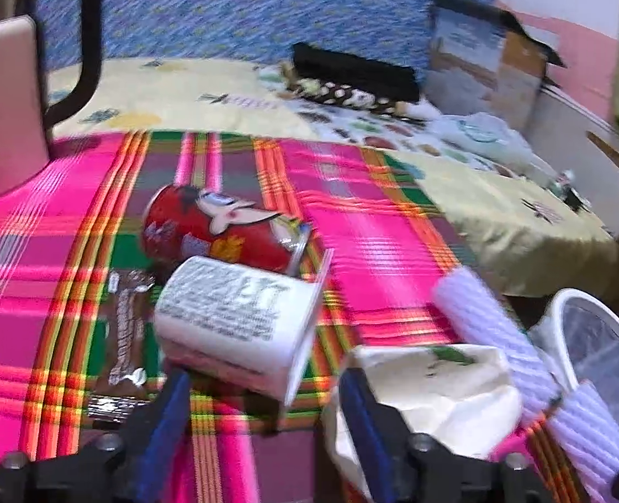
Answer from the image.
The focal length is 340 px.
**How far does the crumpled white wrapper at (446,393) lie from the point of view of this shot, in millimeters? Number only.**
130

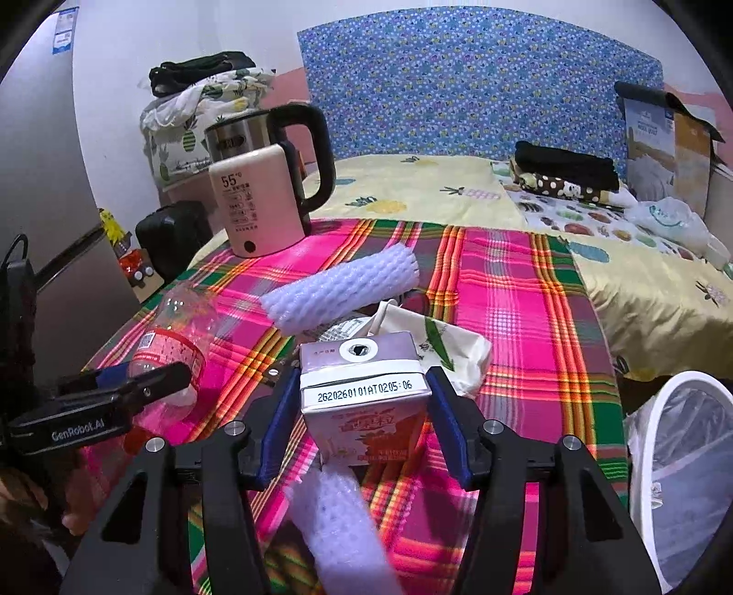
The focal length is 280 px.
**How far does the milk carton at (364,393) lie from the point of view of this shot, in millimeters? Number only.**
103

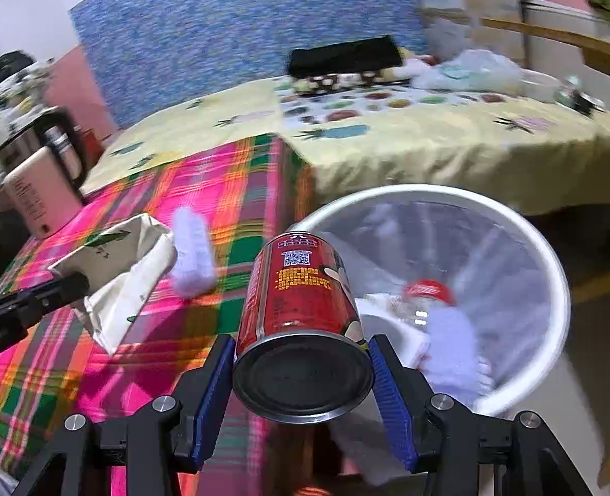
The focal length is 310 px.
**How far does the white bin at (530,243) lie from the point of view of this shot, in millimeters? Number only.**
218

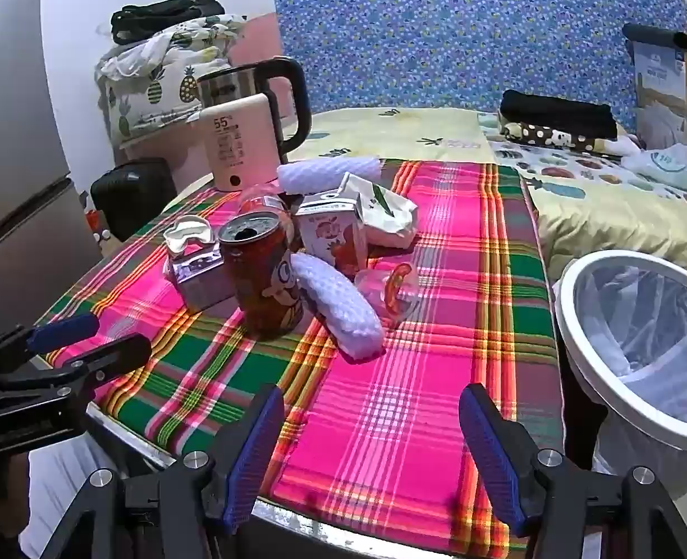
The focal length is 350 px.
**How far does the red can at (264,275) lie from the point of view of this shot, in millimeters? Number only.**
241

